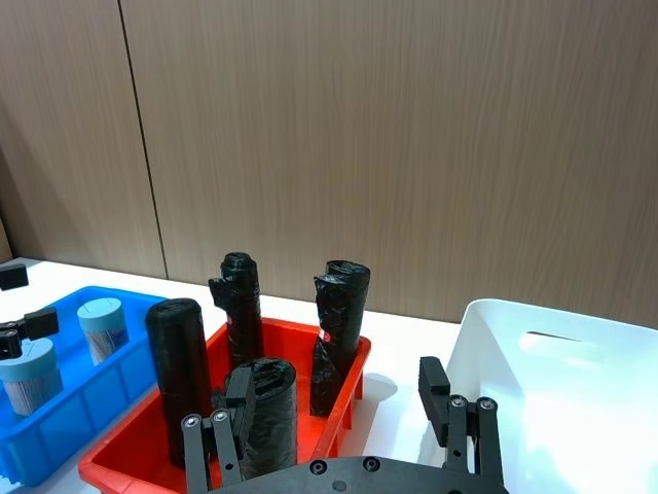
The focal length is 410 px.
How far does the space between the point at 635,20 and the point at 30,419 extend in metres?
0.698

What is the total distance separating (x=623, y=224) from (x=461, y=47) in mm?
295

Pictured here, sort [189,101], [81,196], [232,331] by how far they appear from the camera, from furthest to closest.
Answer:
[81,196] → [189,101] → [232,331]

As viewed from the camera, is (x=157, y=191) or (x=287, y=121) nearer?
(x=287, y=121)

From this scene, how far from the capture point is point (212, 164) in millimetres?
645

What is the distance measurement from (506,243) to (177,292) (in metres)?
0.539

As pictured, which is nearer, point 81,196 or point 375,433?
point 375,433

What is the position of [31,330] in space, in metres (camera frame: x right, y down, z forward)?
(-0.202, 0.057, 0.275)

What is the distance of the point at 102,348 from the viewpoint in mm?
492

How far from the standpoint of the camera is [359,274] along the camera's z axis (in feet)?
1.317

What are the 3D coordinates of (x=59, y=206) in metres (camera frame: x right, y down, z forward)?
(-0.513, -0.079, 0.770)

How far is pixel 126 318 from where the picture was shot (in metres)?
0.557

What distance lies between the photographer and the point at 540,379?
1.453 feet

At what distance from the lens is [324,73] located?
543 mm

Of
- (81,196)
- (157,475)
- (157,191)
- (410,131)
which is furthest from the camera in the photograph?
(81,196)

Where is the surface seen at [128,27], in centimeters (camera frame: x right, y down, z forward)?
(-29.6, -32.8, 59.7)

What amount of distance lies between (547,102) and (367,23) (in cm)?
23.8

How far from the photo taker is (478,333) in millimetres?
446

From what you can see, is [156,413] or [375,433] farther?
[375,433]

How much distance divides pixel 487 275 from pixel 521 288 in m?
0.049

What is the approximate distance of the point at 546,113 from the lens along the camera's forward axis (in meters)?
0.477

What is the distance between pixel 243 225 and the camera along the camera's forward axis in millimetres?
668

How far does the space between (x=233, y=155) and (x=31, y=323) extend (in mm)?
408
